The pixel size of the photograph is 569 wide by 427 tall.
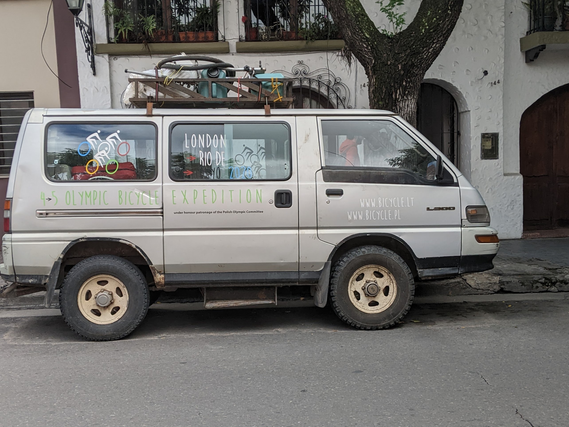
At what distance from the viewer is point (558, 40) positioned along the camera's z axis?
31.5 feet

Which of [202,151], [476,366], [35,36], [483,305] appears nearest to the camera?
[476,366]

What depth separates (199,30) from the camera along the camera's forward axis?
1001cm

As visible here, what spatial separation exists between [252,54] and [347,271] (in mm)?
5715

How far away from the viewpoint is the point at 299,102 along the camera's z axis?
33.3 ft

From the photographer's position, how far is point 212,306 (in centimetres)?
542

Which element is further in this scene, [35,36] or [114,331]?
[35,36]

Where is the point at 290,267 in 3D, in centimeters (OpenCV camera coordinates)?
(5, 51, 541)

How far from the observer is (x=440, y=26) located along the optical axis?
710 centimetres

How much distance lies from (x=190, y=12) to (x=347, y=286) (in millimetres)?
6557

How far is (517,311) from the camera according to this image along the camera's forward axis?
6.23 m

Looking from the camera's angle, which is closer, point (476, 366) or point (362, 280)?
point (476, 366)

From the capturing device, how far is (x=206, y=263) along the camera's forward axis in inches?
209

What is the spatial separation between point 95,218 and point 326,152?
2204 mm

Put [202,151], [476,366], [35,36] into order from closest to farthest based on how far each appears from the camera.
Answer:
1. [476,366]
2. [202,151]
3. [35,36]

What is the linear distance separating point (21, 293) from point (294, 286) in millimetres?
2918

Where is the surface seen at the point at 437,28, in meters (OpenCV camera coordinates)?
(1.85, -2.24, 7.08)

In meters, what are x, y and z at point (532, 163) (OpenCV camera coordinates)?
(4.49, -0.90, 10.61)

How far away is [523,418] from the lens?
3.56m

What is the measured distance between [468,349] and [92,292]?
3349 millimetres

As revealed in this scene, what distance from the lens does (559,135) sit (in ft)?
34.9

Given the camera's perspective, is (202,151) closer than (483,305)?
Yes

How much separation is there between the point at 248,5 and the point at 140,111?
17.8 ft
